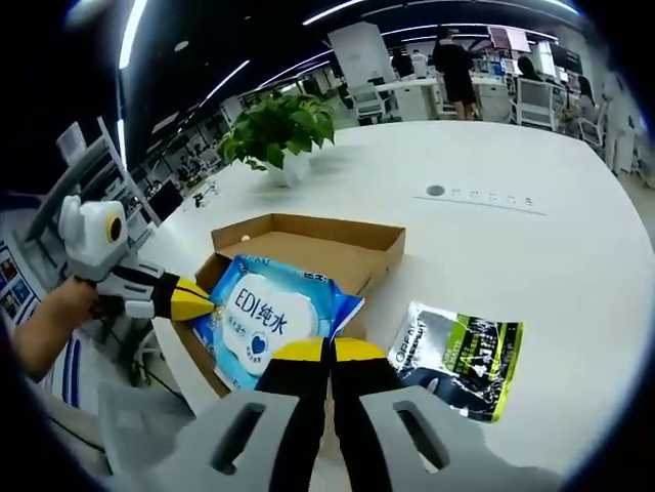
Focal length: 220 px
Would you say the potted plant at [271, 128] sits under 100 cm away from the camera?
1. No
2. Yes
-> 2
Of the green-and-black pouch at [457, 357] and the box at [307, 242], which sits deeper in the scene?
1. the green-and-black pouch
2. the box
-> 2
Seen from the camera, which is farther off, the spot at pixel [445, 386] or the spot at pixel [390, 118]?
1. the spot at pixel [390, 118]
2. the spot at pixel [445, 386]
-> 1
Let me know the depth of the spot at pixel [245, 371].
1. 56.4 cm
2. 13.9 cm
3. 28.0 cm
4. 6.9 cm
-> 2
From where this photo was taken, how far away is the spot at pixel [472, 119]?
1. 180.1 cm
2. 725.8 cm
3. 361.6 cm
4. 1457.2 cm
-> 1
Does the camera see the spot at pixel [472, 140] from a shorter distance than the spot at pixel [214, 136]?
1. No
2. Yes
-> 2
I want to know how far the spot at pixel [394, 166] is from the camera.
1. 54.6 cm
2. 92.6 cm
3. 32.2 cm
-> 1
